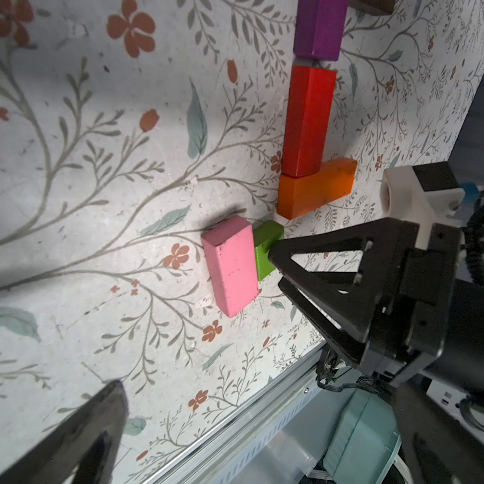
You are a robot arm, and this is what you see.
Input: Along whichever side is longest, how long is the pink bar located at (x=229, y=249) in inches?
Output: 2.3 inches
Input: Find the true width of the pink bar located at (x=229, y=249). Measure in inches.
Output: 1.2 inches
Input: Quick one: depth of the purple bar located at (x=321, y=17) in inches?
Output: 5.6 inches
